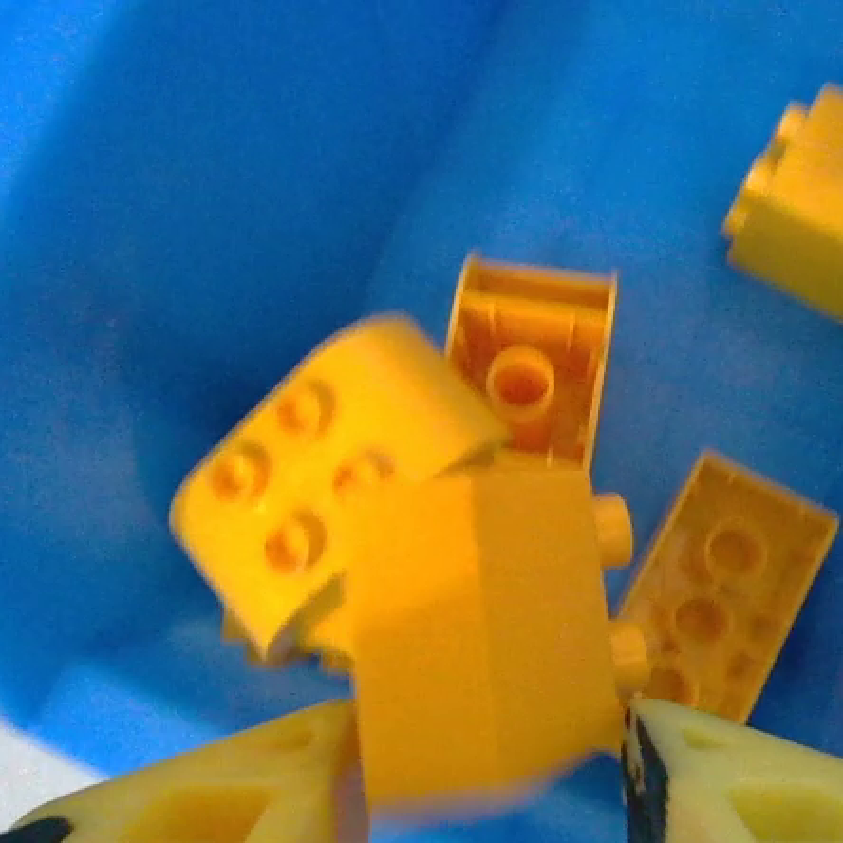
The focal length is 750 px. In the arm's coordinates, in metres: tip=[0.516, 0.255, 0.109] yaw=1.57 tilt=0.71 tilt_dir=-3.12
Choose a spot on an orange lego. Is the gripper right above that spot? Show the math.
Orange lego: at (735, 555)
Where the gripper would land: (496, 739)
Offset right in the image ≈ 0.050 m
Offset up in the image ≈ 0.029 m
Image right, in the arm's axes = (cos(yaw), sin(yaw)) = (cos(1.57), sin(1.57)) = (0.001, 1.000)
Image up, in the arm's axes = (-sin(yaw), cos(yaw)) = (-1.000, 0.001)
Move = offset right · image right + offset up · image up = 0.050 · (0.001, 1.000) + 0.029 · (-1.000, 0.001) = (-0.029, 0.050) m
New position = tip + move = (0.516, 0.255) + (-0.029, 0.050) = (0.487, 0.305) m
Distance to move = √((-0.029)² + 0.050²) = 0.058 m
Lined up (within 0.02 m)? 0.058 ≥ 0.02, so no
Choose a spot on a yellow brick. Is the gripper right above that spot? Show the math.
Yellow brick: at (842, 217)
Where the gripper would land: (496, 739)
Offset right in the image ≈ 0.075 m
Offset up in the image ≈ 0.099 m
Image right, in the arm's axes = (cos(yaw), sin(yaw)) = (cos(1.57), sin(1.57)) = (0.001, 1.000)
Image up, in the arm's axes = (-sin(yaw), cos(yaw)) = (-1.000, 0.001)
Move = offset right · image right + offset up · image up = 0.075 · (0.001, 1.000) + 0.099 · (-1.000, 0.001) = (-0.099, 0.075) m
New position = tip + move = (0.516, 0.255) + (-0.099, 0.075) = (0.417, 0.330) m
Distance to move = √((-0.099)² + 0.075²) = 0.124 m
Lined up (within 0.02 m)? 0.124 ≥ 0.02, so no
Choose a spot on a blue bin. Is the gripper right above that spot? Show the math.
Blue bin: at (411, 150)
Where the gripper would land: (496, 739)
Offset right in the image ≈ -0.020 m
Offset up in the image ≈ 0.127 m
Image right, in the arm's axes = (cos(yaw), sin(yaw)) = (cos(1.57), sin(1.57)) = (0.001, 1.000)
Image up, in the arm's axes = (-sin(yaw), cos(yaw)) = (-1.000, 0.001)
Move = offset right · image right + offset up · image up = -0.020 · (0.001, 1.000) + 0.127 · (-1.000, 0.001) = (-0.127, -0.020) m
New position = tip + move = (0.516, 0.255) + (-0.127, -0.020) = (0.389, 0.235) m
Distance to move = √((-0.127)² + (-0.020)²) = 0.129 m
Lined up (within 0.02 m)? 0.129 ≥ 0.02, so no
